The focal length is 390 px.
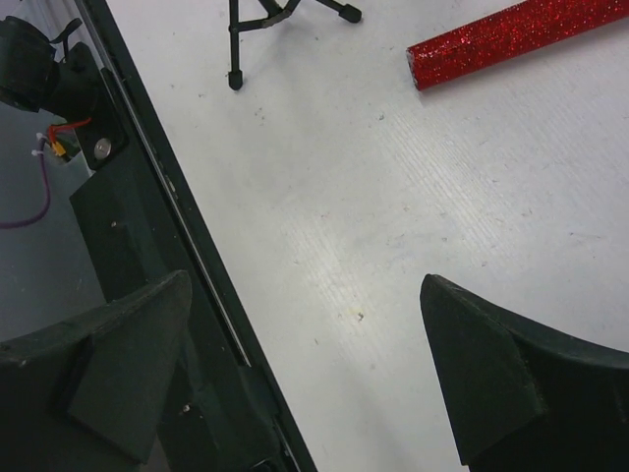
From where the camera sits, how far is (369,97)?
15.00 inches

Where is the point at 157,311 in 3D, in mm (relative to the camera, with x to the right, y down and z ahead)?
(-47, 23, 118)

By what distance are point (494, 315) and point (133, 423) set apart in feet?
0.326

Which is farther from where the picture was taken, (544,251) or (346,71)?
(346,71)

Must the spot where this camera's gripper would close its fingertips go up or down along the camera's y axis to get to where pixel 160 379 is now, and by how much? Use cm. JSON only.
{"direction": "down", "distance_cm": 2.6}

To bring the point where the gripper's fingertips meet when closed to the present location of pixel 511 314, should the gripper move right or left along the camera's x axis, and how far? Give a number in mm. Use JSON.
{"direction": "right", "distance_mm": 55}

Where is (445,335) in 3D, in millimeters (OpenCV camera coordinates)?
(42, 32, 122)

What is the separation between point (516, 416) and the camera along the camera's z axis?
81 millimetres

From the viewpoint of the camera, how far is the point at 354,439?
13.45 inches

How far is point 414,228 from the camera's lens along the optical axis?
347 mm

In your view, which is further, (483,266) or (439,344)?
(483,266)

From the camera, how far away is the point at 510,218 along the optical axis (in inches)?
12.52

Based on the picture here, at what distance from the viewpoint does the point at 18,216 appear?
567 mm

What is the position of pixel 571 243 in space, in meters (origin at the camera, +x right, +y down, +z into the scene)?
(0.202, 0.007, 0.299)

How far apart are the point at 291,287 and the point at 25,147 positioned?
0.496 metres

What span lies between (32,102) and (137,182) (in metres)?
0.141

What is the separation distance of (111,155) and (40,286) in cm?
20.9

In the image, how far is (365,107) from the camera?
0.381 m

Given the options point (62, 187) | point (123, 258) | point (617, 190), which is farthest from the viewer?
point (62, 187)

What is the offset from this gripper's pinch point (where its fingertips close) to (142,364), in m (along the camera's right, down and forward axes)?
(-0.044, 0.017, -0.042)

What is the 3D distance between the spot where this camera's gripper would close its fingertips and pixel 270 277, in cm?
25.1

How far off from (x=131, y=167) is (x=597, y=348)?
51.4cm

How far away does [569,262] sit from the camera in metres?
0.298

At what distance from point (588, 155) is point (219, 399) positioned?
0.402 m

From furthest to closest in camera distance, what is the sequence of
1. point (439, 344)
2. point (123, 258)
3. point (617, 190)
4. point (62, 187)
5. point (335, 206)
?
1. point (62, 187)
2. point (123, 258)
3. point (335, 206)
4. point (617, 190)
5. point (439, 344)

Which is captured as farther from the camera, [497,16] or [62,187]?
[62,187]

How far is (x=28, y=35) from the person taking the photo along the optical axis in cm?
41.8
